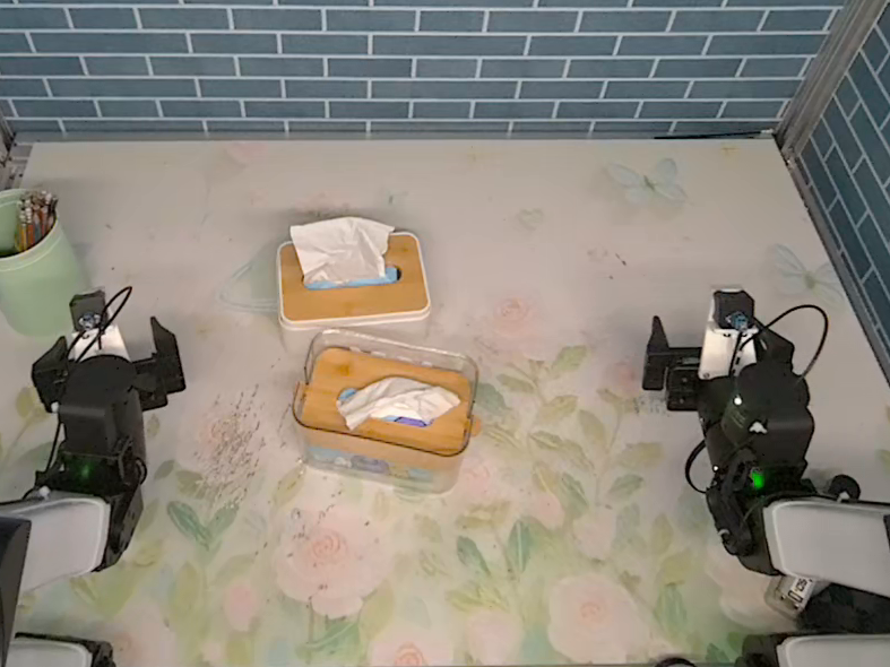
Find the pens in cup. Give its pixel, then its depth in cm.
(34, 215), 90.6 cm
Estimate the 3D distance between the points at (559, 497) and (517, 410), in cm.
10.6
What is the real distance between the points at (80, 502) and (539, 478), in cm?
49.4
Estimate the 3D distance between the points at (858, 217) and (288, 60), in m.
0.800
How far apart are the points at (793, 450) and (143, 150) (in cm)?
91.0
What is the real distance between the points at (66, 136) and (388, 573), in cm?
80.5
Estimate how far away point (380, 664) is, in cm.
79.5
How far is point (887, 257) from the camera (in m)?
1.055
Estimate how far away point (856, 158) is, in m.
1.125
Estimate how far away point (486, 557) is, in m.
0.852
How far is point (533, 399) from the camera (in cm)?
96.5
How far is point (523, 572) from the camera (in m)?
0.846
